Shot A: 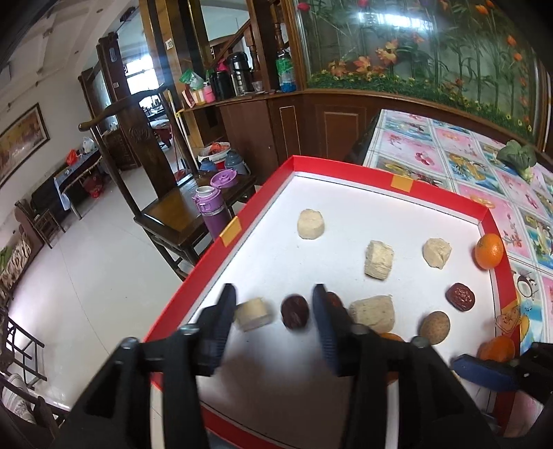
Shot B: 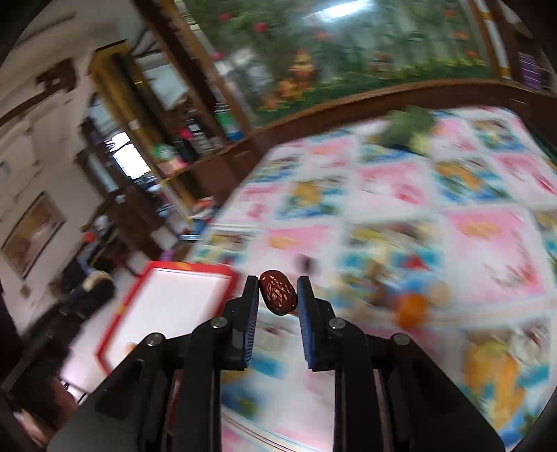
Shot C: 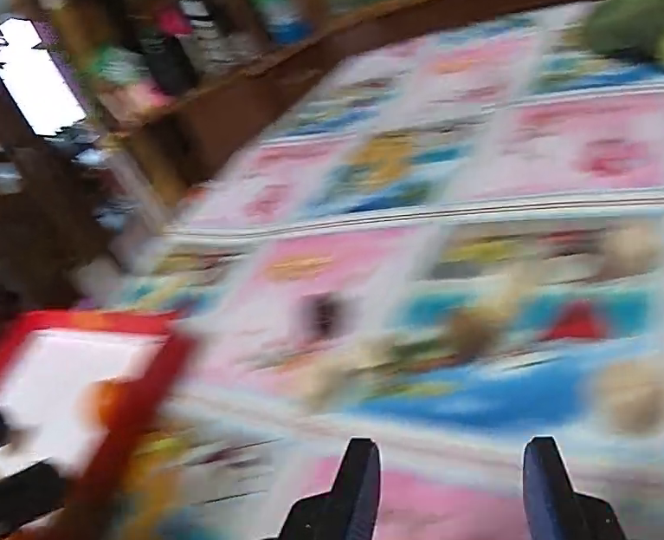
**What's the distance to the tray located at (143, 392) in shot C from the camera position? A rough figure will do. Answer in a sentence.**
The distance from the camera to the tray located at (143, 392) in shot C comes out to 286 mm.

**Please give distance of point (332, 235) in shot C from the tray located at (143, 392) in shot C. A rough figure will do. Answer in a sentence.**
The real-world distance between point (332, 235) in shot C and the tray located at (143, 392) in shot C is approximately 152 mm.

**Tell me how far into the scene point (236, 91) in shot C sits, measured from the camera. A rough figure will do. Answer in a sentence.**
The depth of point (236, 91) in shot C is 1510 mm.

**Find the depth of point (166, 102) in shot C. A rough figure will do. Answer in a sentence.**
Point (166, 102) in shot C has a depth from the camera of 1744 mm.

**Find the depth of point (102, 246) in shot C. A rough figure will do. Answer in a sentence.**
The distance between the lens and point (102, 246) in shot C is 3543 mm.

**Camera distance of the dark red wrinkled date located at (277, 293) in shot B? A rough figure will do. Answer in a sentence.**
Relative to the camera, the dark red wrinkled date located at (277, 293) in shot B sits at a depth of 112 mm.

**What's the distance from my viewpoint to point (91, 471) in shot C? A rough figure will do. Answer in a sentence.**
Point (91, 471) in shot C appears at a camera distance of 250 mm.

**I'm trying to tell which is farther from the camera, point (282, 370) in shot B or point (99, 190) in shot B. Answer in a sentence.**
Ranking point (282, 370) in shot B and point (99, 190) in shot B by depth, the farther comes out as point (99, 190) in shot B.

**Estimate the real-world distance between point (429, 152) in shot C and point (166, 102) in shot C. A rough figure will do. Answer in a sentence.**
The segment joining point (429, 152) in shot C and point (166, 102) in shot C has a length of 1599 mm.

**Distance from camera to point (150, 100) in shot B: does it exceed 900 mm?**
Yes

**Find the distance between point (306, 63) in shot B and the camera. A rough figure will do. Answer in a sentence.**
Point (306, 63) in shot B sits 934 mm from the camera.

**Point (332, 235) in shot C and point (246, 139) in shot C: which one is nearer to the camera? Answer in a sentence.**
Looking at point (332, 235) in shot C and point (246, 139) in shot C, what sits nearer the lens is point (332, 235) in shot C.

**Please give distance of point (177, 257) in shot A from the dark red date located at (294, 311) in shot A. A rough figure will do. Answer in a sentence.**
The straight-line distance between point (177, 257) in shot A and the dark red date located at (294, 311) in shot A is 1084 mm.

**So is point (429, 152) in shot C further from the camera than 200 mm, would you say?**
Yes

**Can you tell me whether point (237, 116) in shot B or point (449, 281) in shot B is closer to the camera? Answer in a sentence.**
Between point (237, 116) in shot B and point (449, 281) in shot B, the one more in the foreground is point (449, 281) in shot B.

